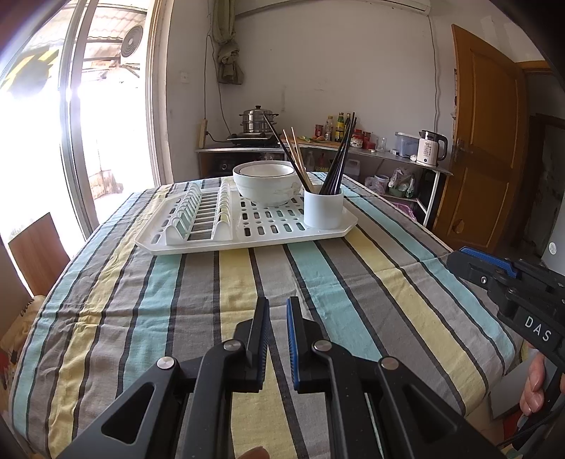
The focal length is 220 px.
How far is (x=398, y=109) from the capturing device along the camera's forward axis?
1.292 metres

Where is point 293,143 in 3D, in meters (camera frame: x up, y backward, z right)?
(0.191, -0.369, 0.026)

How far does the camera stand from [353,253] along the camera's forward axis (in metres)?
0.323

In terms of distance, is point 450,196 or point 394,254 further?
point 450,196

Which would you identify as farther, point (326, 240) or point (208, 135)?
point (208, 135)

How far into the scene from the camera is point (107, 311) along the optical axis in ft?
0.663

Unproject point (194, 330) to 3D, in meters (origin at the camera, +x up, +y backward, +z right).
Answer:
(-0.086, -0.201, -0.089)

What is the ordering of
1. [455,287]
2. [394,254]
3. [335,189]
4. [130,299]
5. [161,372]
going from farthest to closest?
[335,189]
[394,254]
[455,287]
[130,299]
[161,372]

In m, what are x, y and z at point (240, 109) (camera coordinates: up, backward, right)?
(1.240, -1.653, -0.354)

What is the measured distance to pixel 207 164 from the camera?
162.0 cm

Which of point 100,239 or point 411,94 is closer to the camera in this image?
point 100,239

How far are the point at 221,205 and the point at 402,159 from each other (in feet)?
4.468

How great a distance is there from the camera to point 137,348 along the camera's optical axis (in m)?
0.171

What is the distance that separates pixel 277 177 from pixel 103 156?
7.374ft

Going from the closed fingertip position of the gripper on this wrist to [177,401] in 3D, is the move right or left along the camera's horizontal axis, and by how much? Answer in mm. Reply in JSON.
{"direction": "left", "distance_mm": 36}

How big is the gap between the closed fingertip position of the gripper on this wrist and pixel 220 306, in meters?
0.125

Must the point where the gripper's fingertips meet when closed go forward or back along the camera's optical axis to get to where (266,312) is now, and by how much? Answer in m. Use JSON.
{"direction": "back", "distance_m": 0.023}

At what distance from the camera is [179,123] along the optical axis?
121.6 centimetres

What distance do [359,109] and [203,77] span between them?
4.142ft

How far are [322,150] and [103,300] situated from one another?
166.0 centimetres

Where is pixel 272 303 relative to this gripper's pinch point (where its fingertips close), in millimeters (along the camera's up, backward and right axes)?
(-28, -109, -8)

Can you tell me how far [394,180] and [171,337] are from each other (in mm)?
1740

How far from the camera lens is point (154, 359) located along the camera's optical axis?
165mm

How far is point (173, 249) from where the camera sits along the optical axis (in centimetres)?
29.4

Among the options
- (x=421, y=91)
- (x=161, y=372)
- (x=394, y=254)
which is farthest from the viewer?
(x=421, y=91)

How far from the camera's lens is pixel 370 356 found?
0.178m

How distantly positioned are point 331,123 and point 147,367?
6.073 feet
